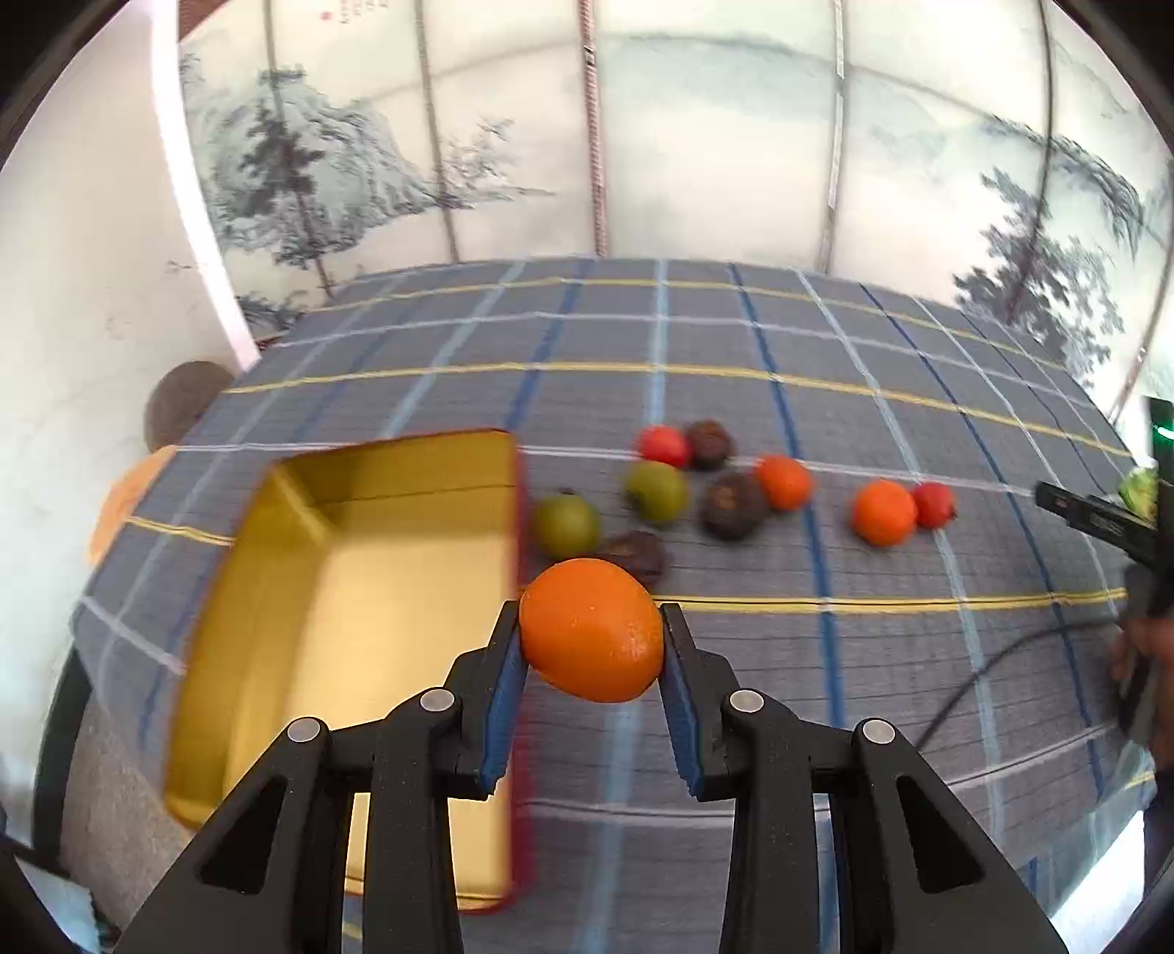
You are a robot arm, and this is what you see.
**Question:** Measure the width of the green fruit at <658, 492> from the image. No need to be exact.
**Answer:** 35 mm

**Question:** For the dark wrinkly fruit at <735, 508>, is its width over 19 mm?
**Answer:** yes

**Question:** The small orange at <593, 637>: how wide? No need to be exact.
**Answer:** 34 mm

